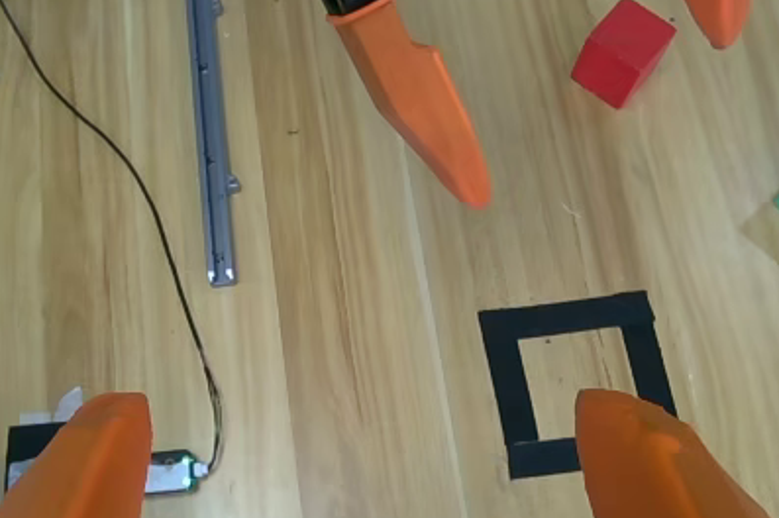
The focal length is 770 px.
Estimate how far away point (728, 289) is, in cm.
46.2
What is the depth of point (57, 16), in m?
0.524
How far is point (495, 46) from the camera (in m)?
0.510
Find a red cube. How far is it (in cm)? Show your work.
Position in the image: (628, 44)
Edges: (593, 33), (650, 71)
Apparent size = √((650 − 593)² + (71 − 33)²) = 69 px
Real size ≈ 4.1 cm
Distance = focal length × real size / apparent size = 770 × 4.1 / 69 = 45.8 cm
